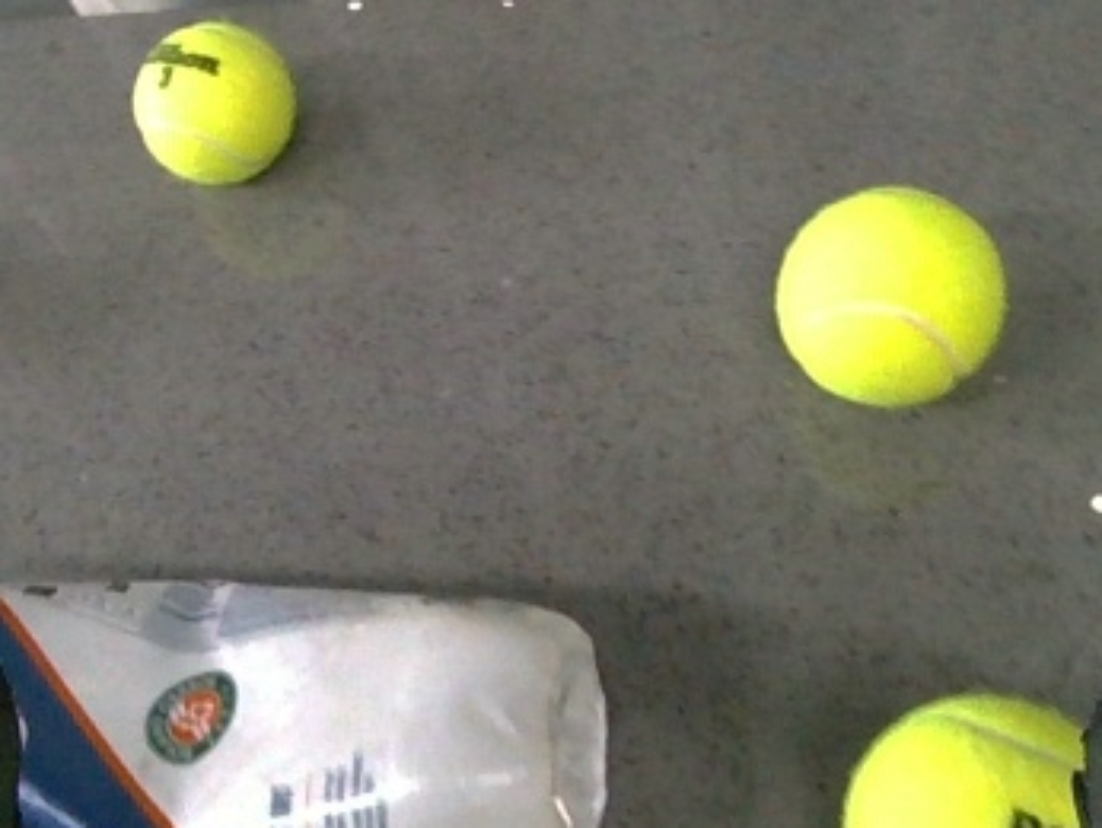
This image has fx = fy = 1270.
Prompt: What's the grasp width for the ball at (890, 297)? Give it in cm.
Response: 6.6 centimeters

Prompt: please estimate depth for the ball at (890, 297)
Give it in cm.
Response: 37.1 centimeters

